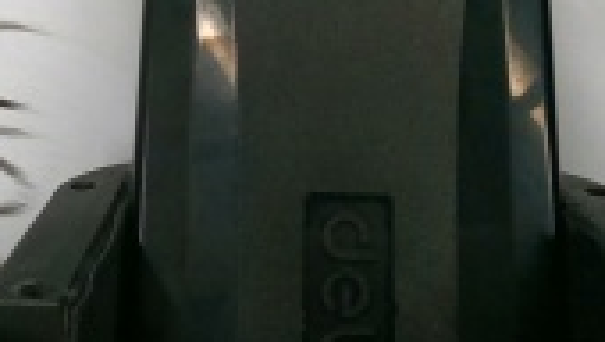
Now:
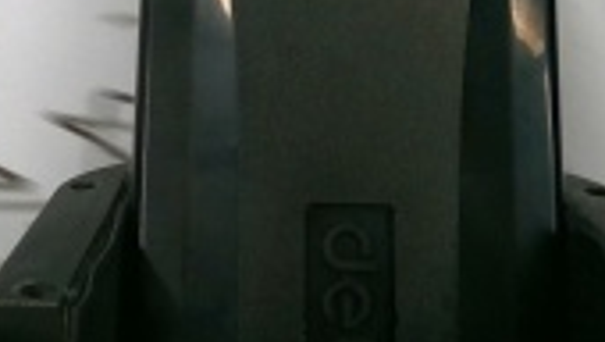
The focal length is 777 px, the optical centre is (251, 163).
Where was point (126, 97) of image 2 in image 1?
[6, 104]
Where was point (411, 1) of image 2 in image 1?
moved
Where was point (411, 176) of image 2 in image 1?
moved
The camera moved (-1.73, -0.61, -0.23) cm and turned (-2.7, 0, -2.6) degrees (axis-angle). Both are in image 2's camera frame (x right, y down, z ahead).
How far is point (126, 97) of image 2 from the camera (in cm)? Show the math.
Same point in image 1: (6, 104)
Lens distortion: small
With the camera's turn undone = (6, 104) rotated by (2.7, 0, 2.6) degrees = (9, 56)
Disparity in x = 9 − 126 = -117 px
Pixels from centre = 9 − 251 = -242 px
Depth = (focal length × move right − pixels from centre × move ahead) / disparity = (777 × (-1.73) − (-242) × (-0.23)) / (-117) = (-1344.21 − 55.66) / (-117) = -1399.87 / (-117) = 12.0 cm
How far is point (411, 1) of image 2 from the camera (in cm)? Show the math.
Same point in image 1: it moved, so can't triangulate
Depth by eye ≈ 7.8 cm
